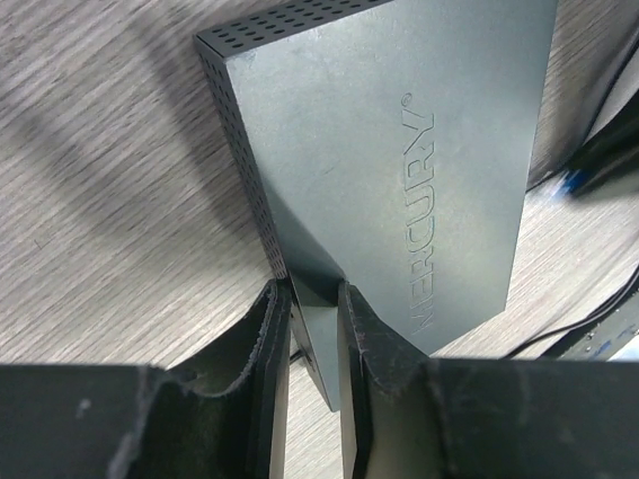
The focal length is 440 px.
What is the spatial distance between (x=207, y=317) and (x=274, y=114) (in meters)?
0.090

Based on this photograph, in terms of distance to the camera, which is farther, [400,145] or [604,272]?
[604,272]

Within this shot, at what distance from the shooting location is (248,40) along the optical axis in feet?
0.317

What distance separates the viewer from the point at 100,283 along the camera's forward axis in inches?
5.29

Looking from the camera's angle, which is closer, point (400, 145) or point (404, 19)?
point (404, 19)

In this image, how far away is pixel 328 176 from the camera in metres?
0.119

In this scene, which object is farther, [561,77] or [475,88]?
[561,77]

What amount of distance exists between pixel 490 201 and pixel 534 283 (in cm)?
15.7

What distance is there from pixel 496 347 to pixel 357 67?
26.9cm

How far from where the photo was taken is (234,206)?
142mm

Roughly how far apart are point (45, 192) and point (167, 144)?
0.032 metres

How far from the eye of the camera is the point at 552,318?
33.7 cm

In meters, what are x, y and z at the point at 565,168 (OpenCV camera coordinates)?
(0.123, -0.036, 0.219)

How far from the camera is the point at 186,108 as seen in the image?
0.117 meters

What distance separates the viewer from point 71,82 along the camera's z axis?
0.331 ft

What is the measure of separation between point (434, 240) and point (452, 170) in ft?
0.090

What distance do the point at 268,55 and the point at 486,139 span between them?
7.6cm

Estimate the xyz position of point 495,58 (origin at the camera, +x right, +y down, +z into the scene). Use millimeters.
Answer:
(48, -49, 119)

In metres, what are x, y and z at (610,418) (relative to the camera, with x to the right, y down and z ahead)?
(0.021, 0.013, 0.032)

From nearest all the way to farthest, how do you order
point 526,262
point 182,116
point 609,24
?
point 182,116 < point 609,24 < point 526,262

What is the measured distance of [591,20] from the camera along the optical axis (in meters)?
0.171

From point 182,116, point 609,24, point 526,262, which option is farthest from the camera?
point 526,262

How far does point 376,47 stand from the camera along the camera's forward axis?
0.340 ft
